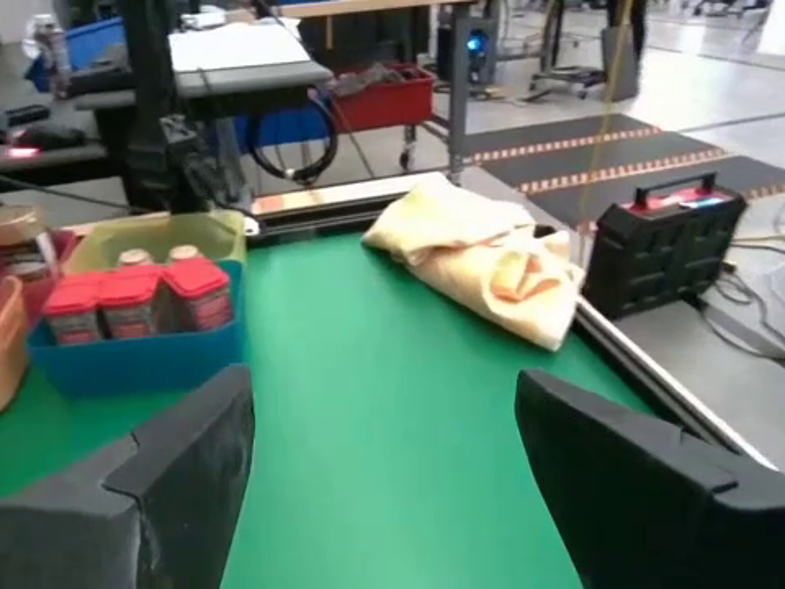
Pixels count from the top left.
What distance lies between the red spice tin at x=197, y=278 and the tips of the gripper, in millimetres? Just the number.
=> 412
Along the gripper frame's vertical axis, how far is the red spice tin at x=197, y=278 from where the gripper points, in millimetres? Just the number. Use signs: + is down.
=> 102
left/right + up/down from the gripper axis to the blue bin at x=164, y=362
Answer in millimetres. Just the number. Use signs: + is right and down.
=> [-168, 163]
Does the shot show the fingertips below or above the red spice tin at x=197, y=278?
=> below
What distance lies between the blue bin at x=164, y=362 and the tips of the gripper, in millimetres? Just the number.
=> 399
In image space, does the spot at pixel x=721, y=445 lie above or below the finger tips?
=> below
